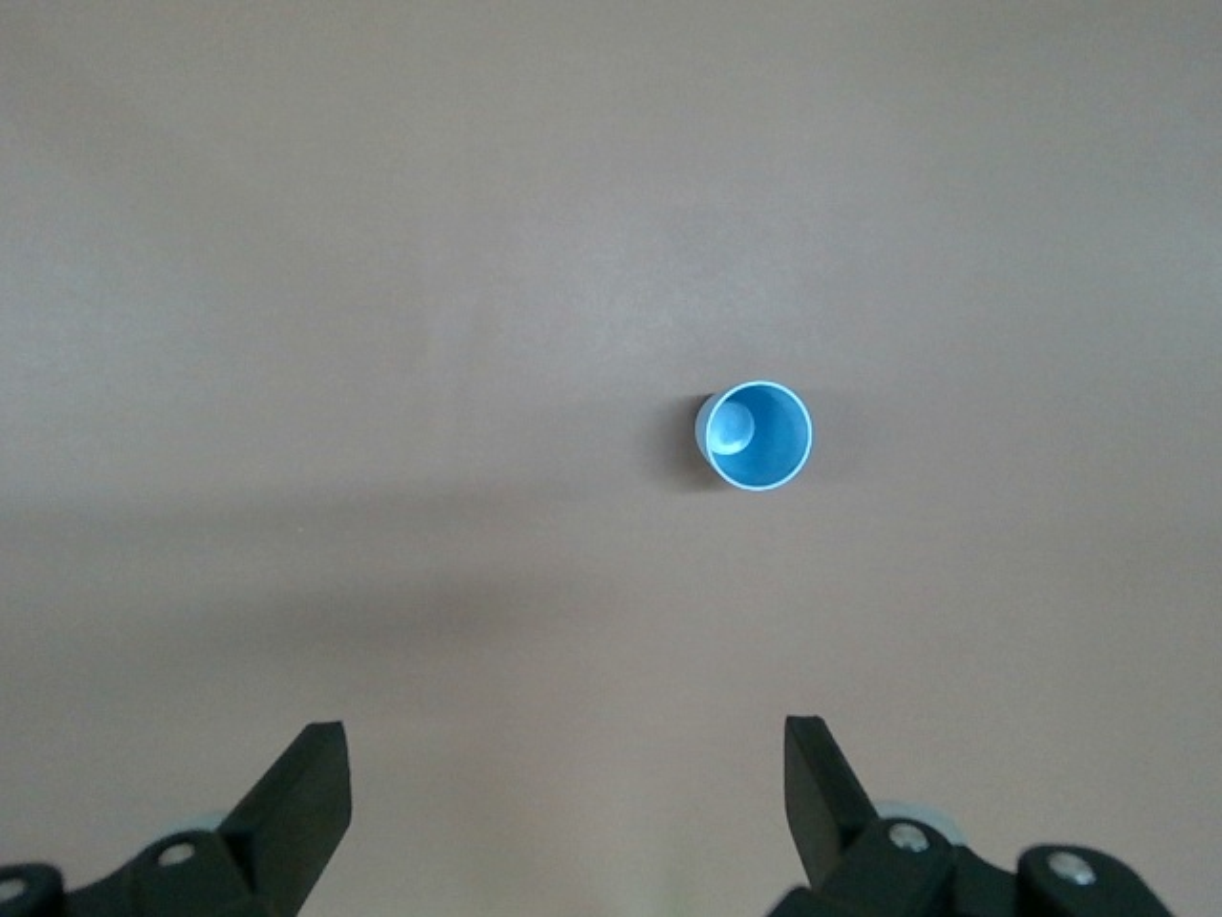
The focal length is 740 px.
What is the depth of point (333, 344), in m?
0.604
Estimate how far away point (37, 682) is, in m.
0.619
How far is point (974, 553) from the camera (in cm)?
66.7
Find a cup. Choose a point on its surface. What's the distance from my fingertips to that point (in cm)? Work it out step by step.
Where the fingertips would meet: at (567, 730), depth ~ 16.4 cm
Cup: at (760, 436), depth ~ 62.0 cm
Forward = object depth - fingertip depth = 62.0 - 16.4 = 45.6 cm
Right of the fingertips ~ 13.2 cm
Down from the fingertips ~ -8.1 cm
Distance = sqrt(forward**2 + right**2 + down**2) = sqrt(45.6**2 + 13.2**2 + (-8.1)**2) = 48.2 cm
